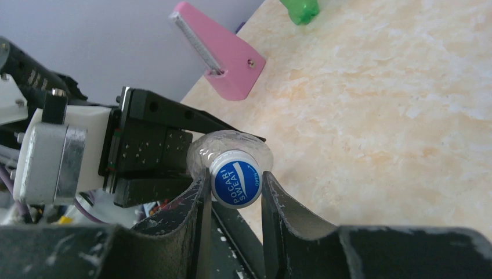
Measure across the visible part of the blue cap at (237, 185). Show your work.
Physical size ≈ 3.2 cm
Edge pixels: (237, 150), (237, 208)
Size in the image = 208 − 150 = 58 px
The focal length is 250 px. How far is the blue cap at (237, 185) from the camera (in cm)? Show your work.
Depth = focal length × physical size ÷ size in the image = 250 × 3.2 ÷ 58 = 13.8 cm
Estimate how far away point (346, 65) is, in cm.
39.8
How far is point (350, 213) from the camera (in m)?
0.284
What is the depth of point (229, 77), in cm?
49.4
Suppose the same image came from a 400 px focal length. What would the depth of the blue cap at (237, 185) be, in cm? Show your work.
Depth = focal length × physical size ÷ size in the image = 400 × 3.2 ÷ 58 = 22.1 cm
